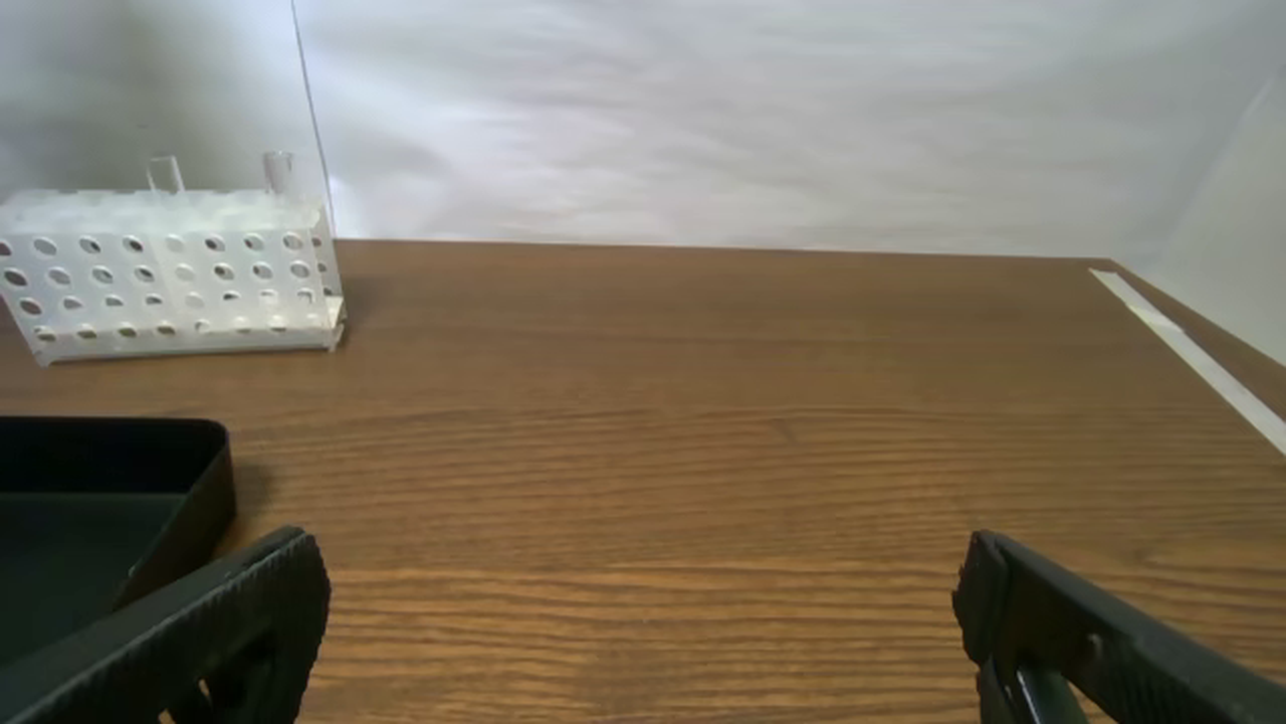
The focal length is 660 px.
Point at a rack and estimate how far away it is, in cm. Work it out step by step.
Location: (173, 272)
Opposite edges: (166, 192), (175, 353)
Span in pixels = √((175 - 166)² + (353 - 192)²) = 161 px
Real span ≈ 10.3 cm
Depth = focal length × real span / span in pixels = 660 × 10.3 / 161 = 42.2 cm
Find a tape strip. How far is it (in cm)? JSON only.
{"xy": [1196, 360], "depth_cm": 52.0}
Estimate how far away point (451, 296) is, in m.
0.524
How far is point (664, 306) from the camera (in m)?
0.531
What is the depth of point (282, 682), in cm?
8.7
